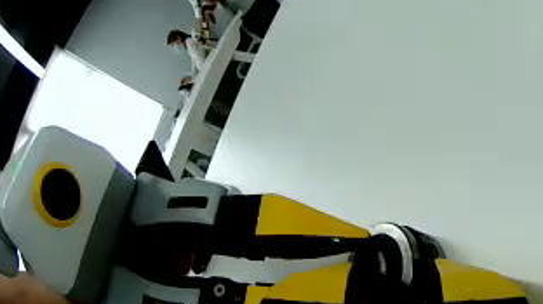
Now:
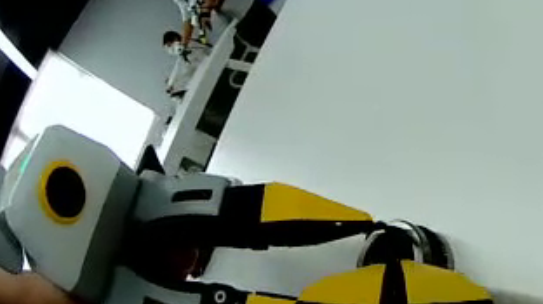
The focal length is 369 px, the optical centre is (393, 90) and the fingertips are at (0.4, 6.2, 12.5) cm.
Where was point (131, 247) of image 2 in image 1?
[128, 248]
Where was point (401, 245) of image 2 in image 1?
[388, 251]
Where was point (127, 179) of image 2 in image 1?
[123, 182]
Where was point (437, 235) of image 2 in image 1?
[429, 238]
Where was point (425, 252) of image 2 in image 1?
[414, 256]
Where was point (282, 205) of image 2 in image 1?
[278, 218]
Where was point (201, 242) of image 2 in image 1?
[196, 248]
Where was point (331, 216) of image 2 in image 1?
[328, 232]
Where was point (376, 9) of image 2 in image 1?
out of view
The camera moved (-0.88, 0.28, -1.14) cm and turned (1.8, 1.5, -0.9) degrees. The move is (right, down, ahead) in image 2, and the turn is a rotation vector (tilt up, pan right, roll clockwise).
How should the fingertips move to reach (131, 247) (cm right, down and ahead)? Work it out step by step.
In image 1: (128, 248)
Lens distortion: too large to triangulate
Estimated depth ≈ 14.1 cm
Right of the camera ≈ -13.4 cm
Down from the camera ≈ 8.1 cm
Offset = (right, down, depth) - fingertips = (-13.4, 8.1, 14.1) - (0.4, 6.2, 12.5) = (-13.8, 1.9, 1.6) cm
Is that point where the fingertips would close? no
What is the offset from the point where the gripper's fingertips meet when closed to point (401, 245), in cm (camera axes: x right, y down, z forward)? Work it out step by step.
In image 1: (388, 251)
Lens distortion: large, but it mostly cancels out here
With the camera's turn undone = (388, 251) rotated by (-1.8, -1.5, 0.9) degrees = (376, 265)
Shift in x = 376 - 401 = -25 px
Pixels from centre = 376 - 393 = -17 px
Depth = (focal length * move right - pixels from centre * move ahead) / shift = (369 * (-0.88) - (-17) * (-1.14)) / (-25) = (-324.72 - 19.38) / (-25) = -344.1 / (-25) = 13.8 cm
Right of the camera ≈ 0.3 cm
Down from the camera ≈ 6.2 cm
Offset = (right, down, depth) - fingertips = (0.3, 6.2, 13.8) - (0.4, 6.2, 12.5) = (-0.1, 0.0, 1.3) cm
Is that point where the fingertips would close? maybe
